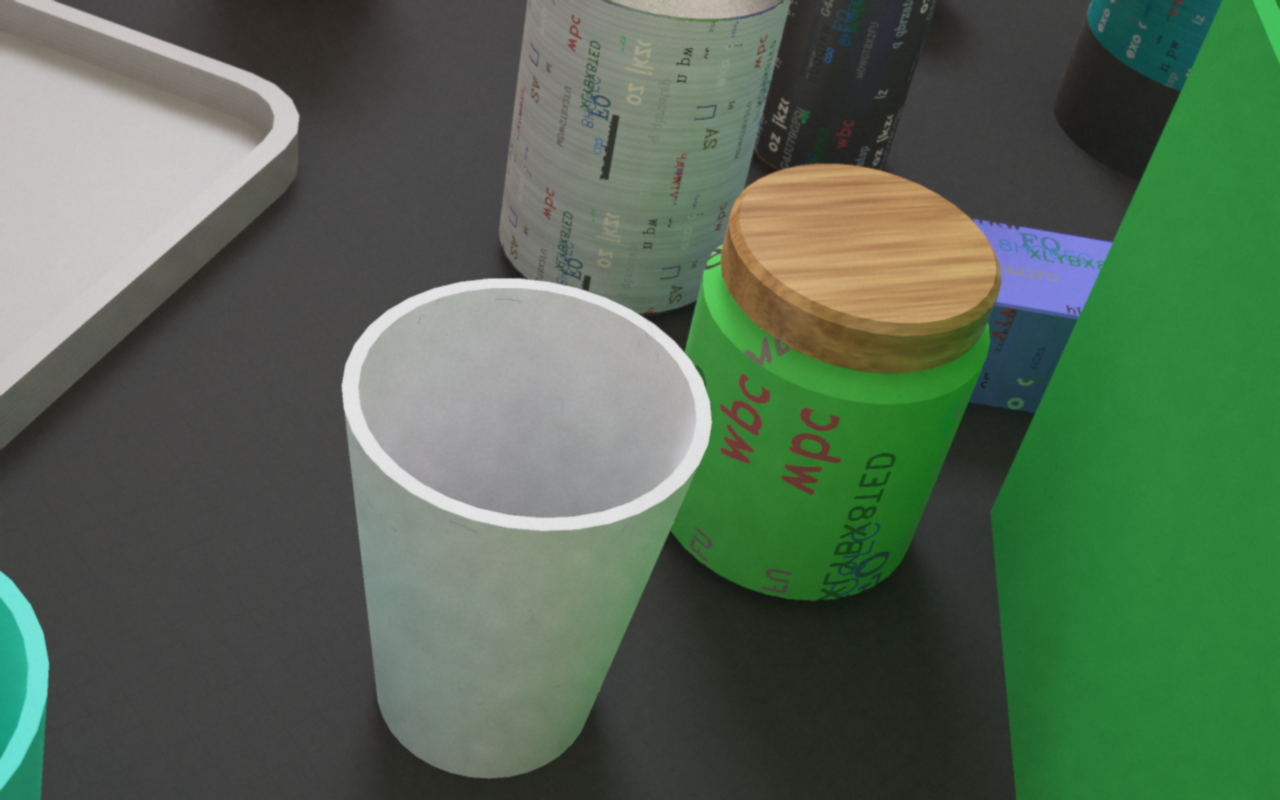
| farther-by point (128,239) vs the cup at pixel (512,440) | 11.1 cm. |
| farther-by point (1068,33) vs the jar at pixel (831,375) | 32.6 cm. |
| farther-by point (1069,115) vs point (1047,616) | 23.5 cm. |
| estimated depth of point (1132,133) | 58.3 cm. |
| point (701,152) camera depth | 43.9 cm. |
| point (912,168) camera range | 57.2 cm. |
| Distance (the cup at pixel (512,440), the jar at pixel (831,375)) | 7.4 cm. |
